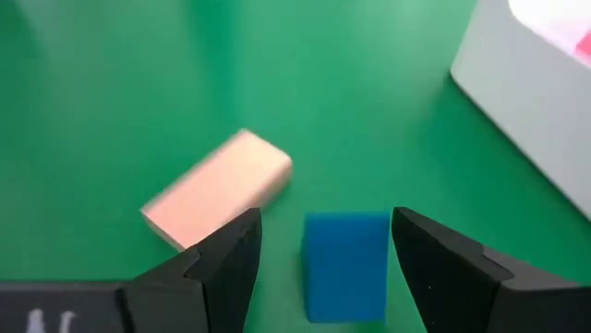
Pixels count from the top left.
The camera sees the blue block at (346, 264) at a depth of 11.2 cm.
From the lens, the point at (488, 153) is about 17.5 cm away.
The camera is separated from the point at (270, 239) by 13.2 cm.
